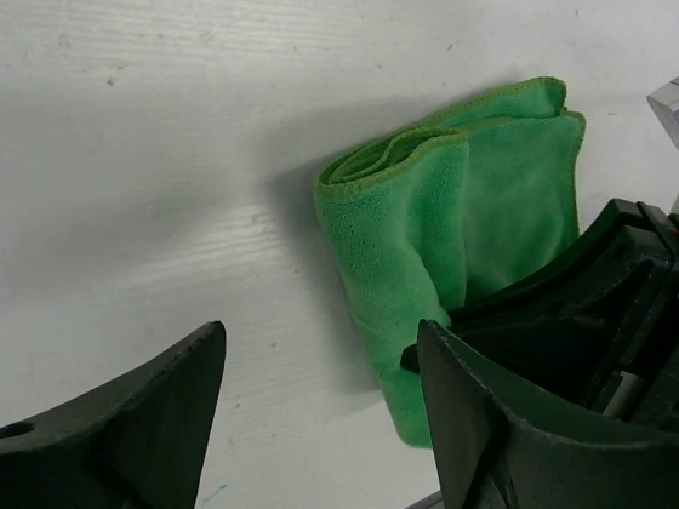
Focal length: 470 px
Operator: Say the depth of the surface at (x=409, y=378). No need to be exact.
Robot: approximately 236 millimetres
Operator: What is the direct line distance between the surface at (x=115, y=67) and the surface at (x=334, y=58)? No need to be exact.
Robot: approximately 91 millimetres
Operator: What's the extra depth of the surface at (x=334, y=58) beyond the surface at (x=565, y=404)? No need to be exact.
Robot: approximately 128 millimetres
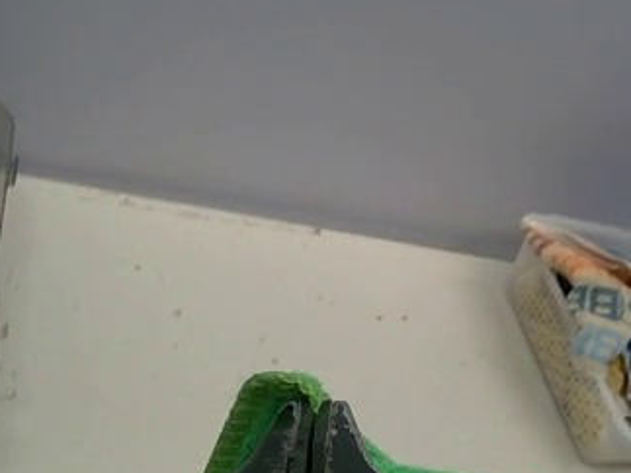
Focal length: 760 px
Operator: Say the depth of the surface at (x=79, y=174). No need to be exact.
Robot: approximately 834 millimetres
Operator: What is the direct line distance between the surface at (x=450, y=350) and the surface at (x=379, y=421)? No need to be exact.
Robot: approximately 161 millimetres
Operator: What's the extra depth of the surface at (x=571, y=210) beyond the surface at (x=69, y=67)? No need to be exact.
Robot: approximately 304 millimetres
